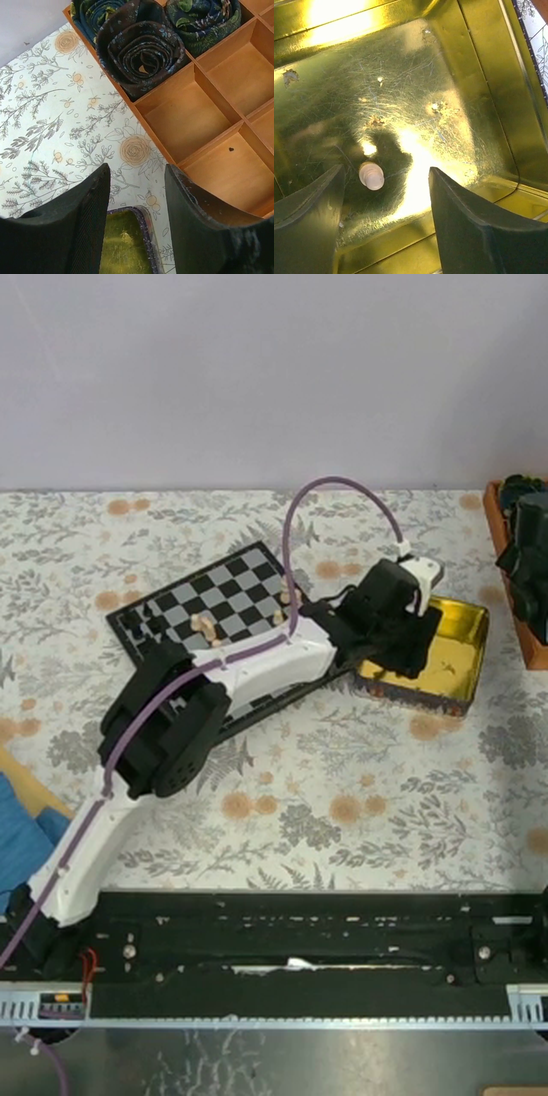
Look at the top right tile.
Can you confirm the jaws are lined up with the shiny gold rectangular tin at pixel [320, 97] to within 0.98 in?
No
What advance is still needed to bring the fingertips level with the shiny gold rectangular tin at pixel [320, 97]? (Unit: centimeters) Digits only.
4.9
